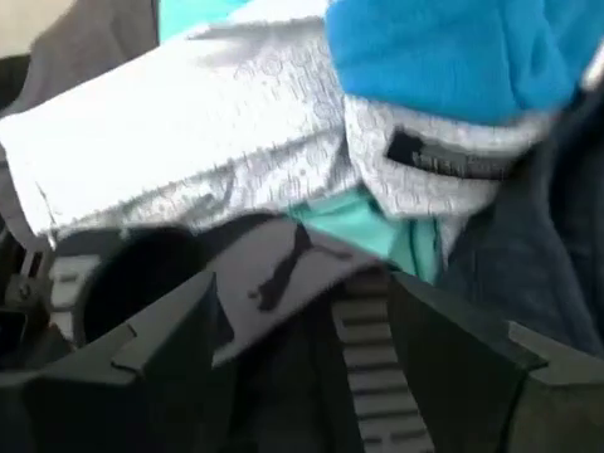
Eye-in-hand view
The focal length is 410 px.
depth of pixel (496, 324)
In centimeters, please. 7.6 cm
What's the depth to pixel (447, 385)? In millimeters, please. 81 mm
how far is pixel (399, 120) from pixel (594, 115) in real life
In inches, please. 2.8 in
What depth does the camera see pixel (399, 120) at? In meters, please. 0.123 m
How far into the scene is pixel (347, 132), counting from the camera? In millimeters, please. 127 mm
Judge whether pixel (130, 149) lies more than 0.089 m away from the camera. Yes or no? yes
